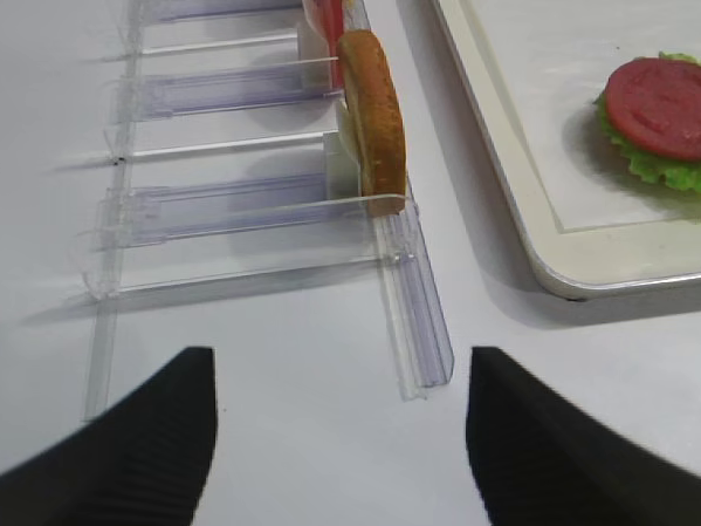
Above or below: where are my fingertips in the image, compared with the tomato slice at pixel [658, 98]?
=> below
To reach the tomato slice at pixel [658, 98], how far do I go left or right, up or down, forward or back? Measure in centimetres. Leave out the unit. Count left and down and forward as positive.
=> [-19.6, -2.9, 26.0]
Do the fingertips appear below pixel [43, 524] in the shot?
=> no
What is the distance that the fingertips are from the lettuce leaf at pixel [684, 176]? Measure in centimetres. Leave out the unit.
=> 30.0
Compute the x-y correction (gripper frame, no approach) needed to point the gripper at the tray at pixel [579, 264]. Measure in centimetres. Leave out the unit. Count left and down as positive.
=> [-13.6, 5.3]
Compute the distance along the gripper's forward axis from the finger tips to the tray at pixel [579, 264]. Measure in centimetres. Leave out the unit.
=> 19.7
